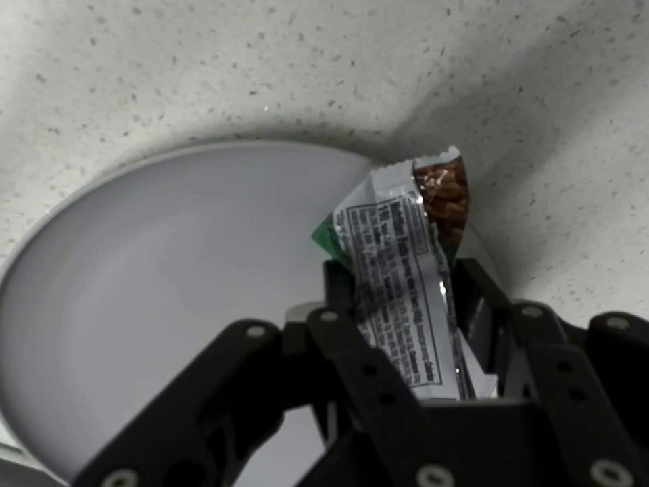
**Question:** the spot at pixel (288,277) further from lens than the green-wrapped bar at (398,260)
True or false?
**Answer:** true

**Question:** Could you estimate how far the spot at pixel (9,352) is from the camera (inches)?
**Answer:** 9.1 inches

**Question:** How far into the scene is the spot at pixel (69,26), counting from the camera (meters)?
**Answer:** 0.175 meters

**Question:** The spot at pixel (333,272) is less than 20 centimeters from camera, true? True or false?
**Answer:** true

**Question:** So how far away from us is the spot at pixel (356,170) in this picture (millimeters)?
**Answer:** 208 millimeters

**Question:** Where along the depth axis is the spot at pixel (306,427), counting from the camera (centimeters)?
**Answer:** 30.6 centimeters

